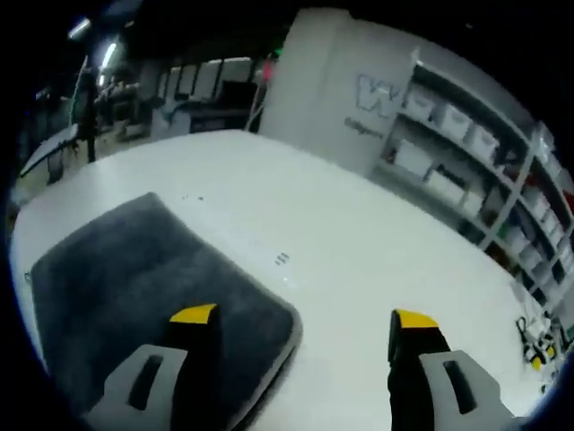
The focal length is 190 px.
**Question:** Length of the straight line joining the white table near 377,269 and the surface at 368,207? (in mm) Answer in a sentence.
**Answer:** It comes to 239 mm.

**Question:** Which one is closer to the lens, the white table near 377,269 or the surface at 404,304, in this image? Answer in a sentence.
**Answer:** I'd say the surface at 404,304.

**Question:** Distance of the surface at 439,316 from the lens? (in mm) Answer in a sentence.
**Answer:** I'd say 237 mm.

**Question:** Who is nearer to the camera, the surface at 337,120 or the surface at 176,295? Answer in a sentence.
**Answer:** Pretty sure it's the surface at 176,295.

